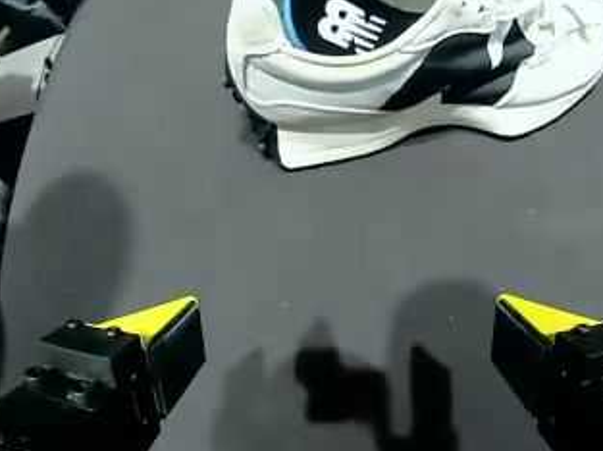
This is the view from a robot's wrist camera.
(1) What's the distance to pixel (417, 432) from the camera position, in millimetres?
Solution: approximately 206 millimetres
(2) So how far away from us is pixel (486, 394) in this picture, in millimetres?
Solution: approximately 205 millimetres
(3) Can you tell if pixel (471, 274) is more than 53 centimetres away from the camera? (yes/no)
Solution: no
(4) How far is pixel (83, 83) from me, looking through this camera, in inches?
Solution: approximately 13.4 inches
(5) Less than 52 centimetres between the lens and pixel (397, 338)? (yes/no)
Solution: yes
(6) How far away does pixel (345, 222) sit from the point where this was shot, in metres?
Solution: approximately 0.254 metres
